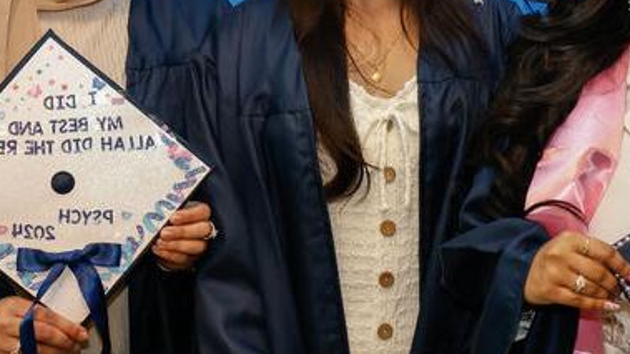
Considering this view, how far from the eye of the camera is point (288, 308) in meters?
2.22

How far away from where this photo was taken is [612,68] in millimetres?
2133

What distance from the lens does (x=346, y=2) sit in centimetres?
238

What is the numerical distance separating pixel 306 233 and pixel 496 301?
0.39m

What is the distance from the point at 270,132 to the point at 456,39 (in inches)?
15.9

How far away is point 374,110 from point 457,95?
159 millimetres

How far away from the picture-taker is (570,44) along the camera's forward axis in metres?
2.19

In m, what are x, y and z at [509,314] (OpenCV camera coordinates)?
(0.33, 0.23, 2.01)

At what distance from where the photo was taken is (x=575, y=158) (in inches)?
79.1

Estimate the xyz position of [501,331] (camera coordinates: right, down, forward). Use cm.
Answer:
(32, 26, 203)

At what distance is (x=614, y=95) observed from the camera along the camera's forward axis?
6.83 feet

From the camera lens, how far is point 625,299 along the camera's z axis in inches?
74.7

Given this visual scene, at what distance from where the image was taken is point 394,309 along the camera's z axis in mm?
2285

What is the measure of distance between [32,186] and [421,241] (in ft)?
2.35

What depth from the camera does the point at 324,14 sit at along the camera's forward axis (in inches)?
91.0

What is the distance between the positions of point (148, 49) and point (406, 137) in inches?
21.9

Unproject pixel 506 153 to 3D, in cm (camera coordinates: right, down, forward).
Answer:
(35, -4, 216)

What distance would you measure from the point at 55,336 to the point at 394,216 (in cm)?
65
